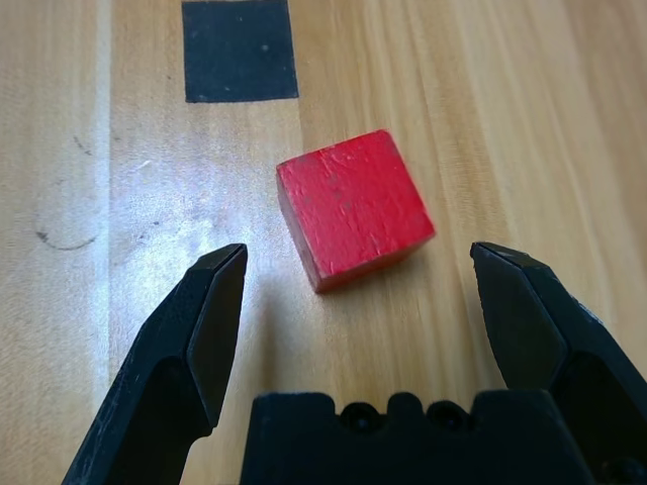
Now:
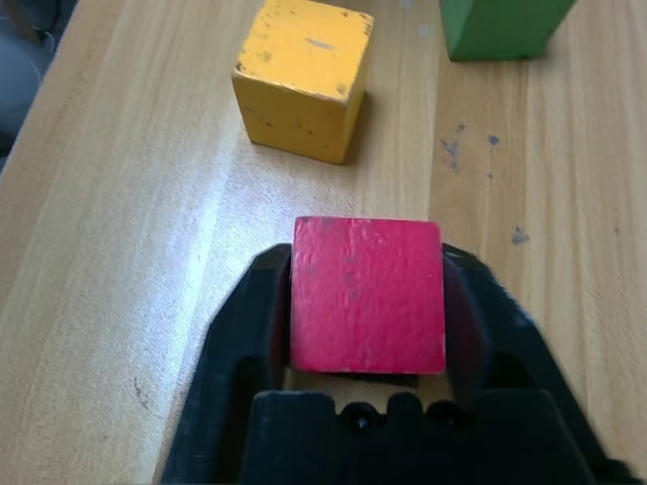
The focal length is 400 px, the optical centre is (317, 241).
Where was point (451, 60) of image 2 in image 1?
out of view
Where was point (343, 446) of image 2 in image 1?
on the gripper
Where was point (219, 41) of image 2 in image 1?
out of view
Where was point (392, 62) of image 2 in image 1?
out of view
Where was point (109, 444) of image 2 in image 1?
[68, 183]
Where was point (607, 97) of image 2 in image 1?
out of view
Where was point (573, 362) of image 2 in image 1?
[408, 60]
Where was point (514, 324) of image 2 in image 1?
on the gripper
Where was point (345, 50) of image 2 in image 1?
out of view
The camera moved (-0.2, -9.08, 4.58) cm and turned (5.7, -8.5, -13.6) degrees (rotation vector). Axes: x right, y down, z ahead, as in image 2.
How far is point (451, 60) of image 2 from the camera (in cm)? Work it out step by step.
Match in image 1: out of view, so can't triangulate
Estimated depth ~ 17.5 cm
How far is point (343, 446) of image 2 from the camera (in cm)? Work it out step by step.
Match in image 1: it moves with the camera, so can't triangulate
Estimated depth ~ 5.5 cm
